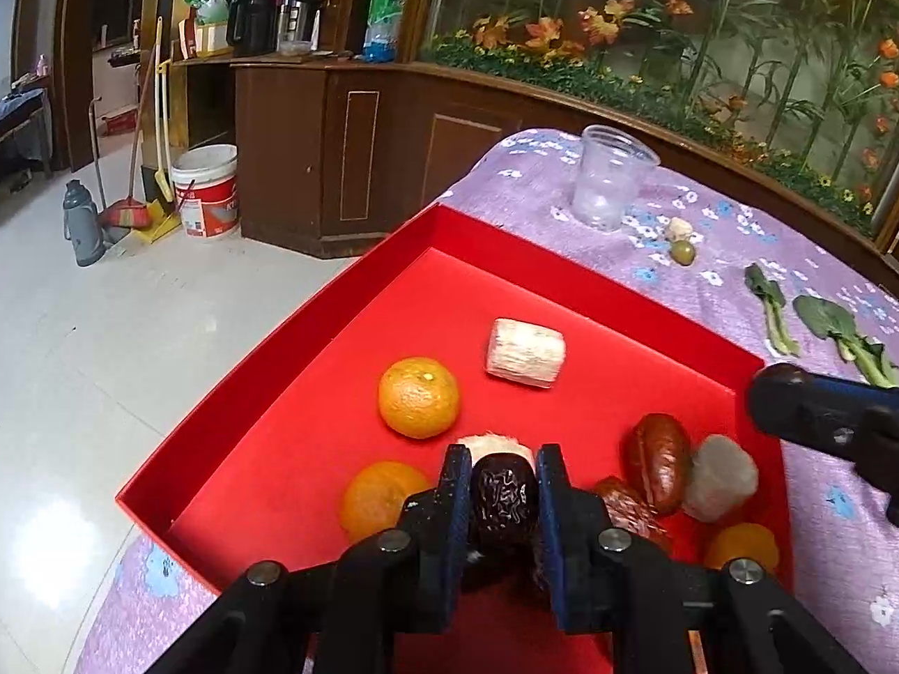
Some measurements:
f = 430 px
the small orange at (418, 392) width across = 3.1 cm
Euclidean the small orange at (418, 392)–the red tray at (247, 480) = 7.5 cm
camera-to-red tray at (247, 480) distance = 13.3 cm
